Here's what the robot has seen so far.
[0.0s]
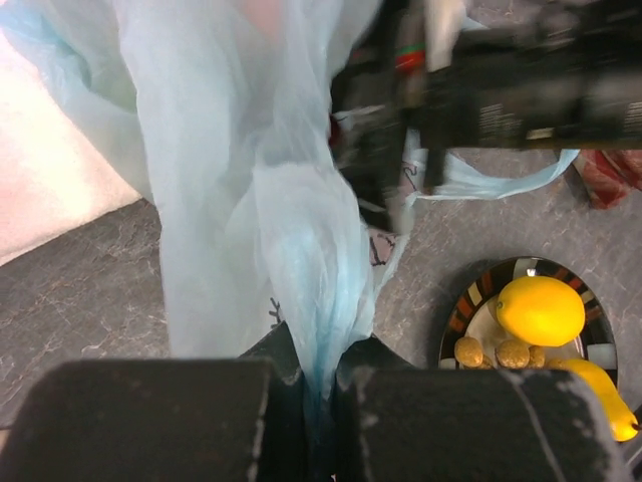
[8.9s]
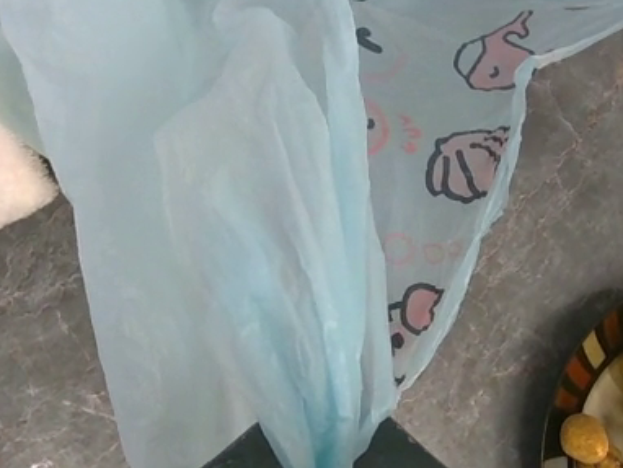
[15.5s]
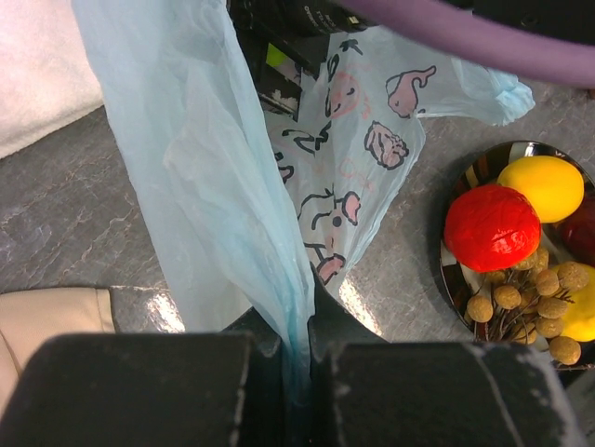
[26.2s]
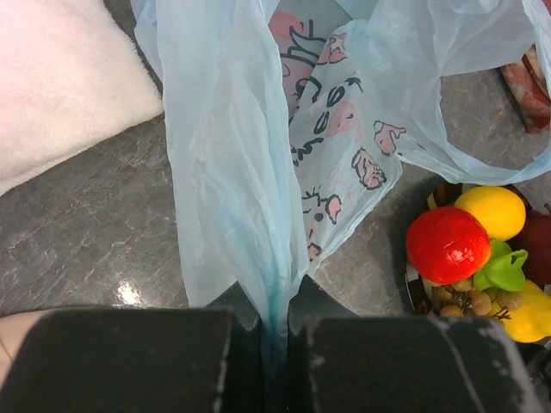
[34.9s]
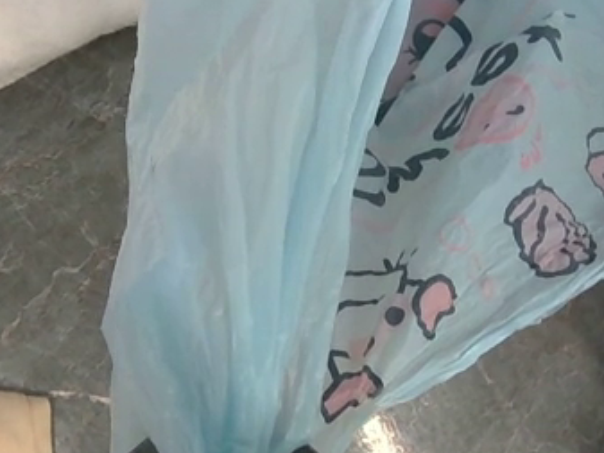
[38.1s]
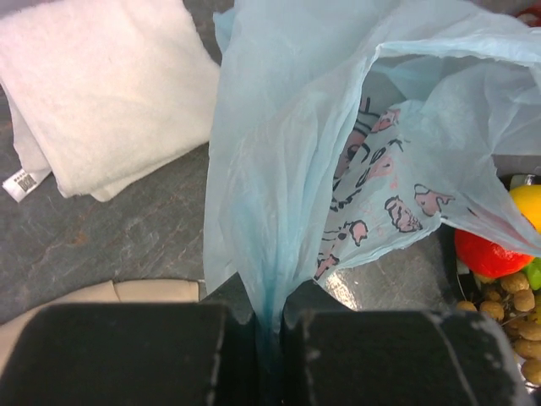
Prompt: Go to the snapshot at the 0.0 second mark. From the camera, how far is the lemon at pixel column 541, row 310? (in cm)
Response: Roughly 35.2 centimeters from the viewpoint.

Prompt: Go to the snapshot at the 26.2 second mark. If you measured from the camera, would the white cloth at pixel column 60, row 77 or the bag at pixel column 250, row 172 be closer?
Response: The bag is closest.

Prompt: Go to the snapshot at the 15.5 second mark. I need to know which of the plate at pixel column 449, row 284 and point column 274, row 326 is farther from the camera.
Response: The more distant is the plate at pixel column 449, row 284.

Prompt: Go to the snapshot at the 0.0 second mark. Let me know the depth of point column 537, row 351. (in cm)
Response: It's about 36.6 centimeters away.

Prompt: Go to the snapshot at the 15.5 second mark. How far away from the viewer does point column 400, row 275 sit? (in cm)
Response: Point column 400, row 275 sits about 37.3 centimeters away.

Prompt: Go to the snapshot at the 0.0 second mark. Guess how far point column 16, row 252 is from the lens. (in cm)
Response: About 28.1 centimeters.

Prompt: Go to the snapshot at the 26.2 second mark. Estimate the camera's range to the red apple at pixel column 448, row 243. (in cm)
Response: Close to 32.1 centimeters.

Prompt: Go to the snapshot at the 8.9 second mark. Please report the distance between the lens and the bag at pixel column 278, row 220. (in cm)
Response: 11.0 centimeters or so.

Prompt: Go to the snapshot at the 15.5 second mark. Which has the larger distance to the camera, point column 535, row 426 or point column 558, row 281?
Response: Point column 558, row 281 is further away.

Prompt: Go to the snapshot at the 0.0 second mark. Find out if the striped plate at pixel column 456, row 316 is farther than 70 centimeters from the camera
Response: No.

